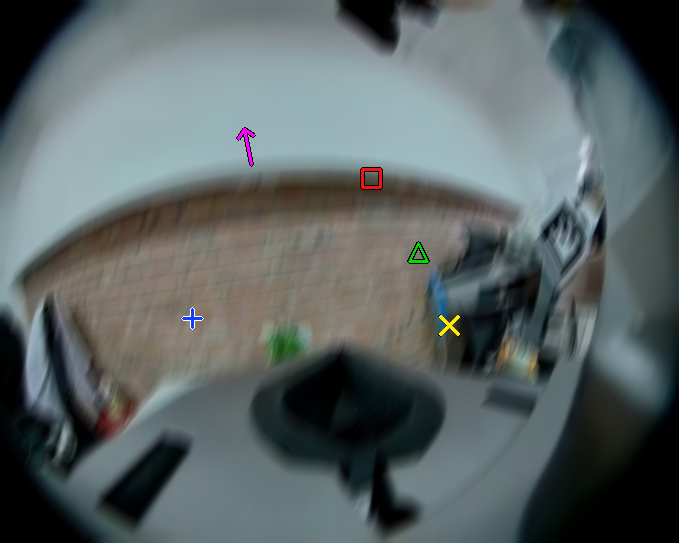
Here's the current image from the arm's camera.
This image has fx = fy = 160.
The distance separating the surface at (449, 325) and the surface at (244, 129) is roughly 134.6cm.
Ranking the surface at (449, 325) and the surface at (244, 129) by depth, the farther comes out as the surface at (449, 325).
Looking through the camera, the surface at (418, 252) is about 75.9cm away.
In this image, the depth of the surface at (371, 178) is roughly 62.2cm.
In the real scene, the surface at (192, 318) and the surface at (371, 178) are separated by 90.7cm, point to point.
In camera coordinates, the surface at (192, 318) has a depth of 46.0cm.
